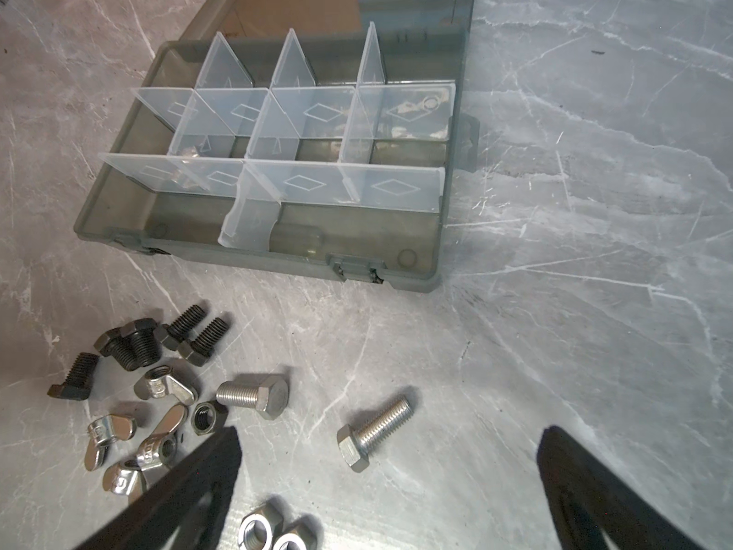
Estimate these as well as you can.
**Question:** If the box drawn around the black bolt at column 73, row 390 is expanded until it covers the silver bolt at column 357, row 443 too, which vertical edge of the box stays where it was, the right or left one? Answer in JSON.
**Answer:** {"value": "left"}

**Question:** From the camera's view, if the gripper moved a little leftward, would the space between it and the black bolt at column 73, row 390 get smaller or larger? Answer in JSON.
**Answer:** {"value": "smaller"}

